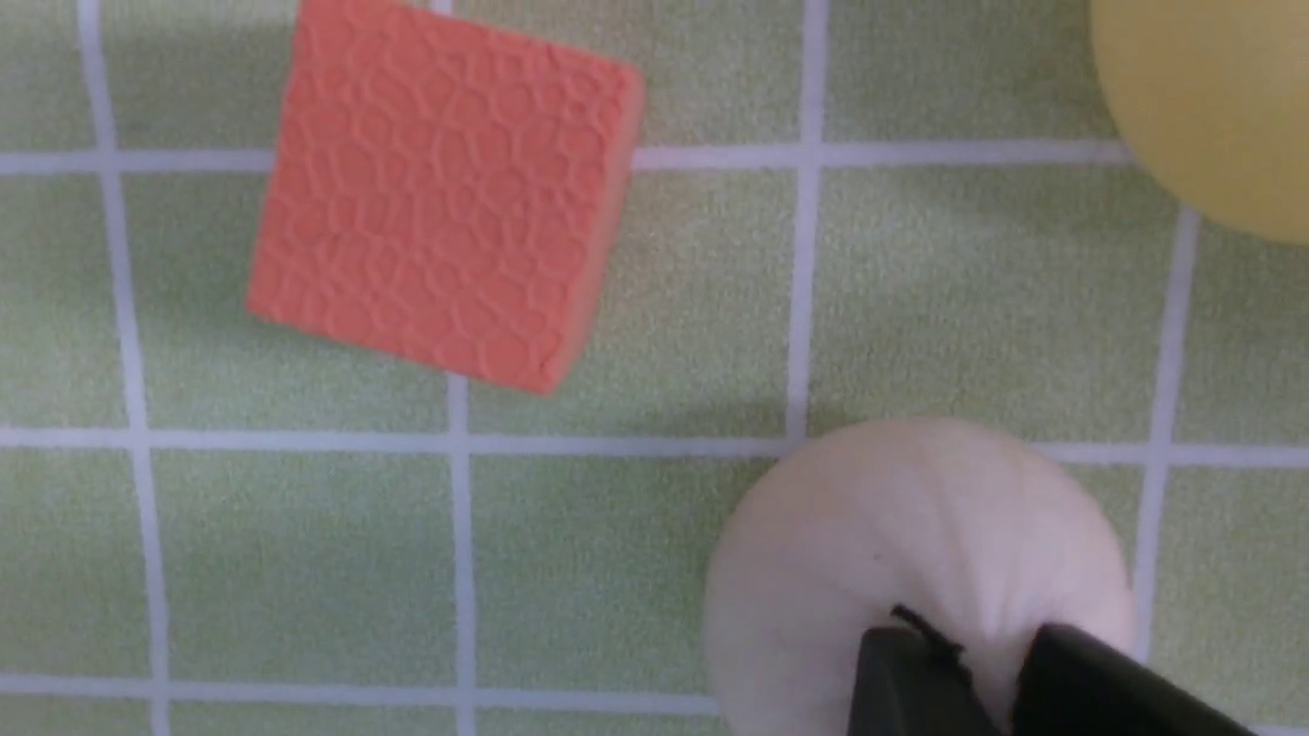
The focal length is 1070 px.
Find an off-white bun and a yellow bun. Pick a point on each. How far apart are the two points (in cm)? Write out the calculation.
Off-white bun: at (920, 515), depth ≈ 11.8 cm
Yellow bun: at (1200, 57), depth ≈ 10.6 cm
Offset in the image plane ≈ 5.2 cm
Depth offset = 11.8 - 10.6 = 1.2 cm
Straight-line distance = sqrt(offset in the image plane^2 + depth offset^2) = sqrt(5.2^2 + 1.2^2) = 5.3 cm
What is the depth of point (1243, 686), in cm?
14.9
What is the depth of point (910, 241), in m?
0.140
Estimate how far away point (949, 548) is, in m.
0.116
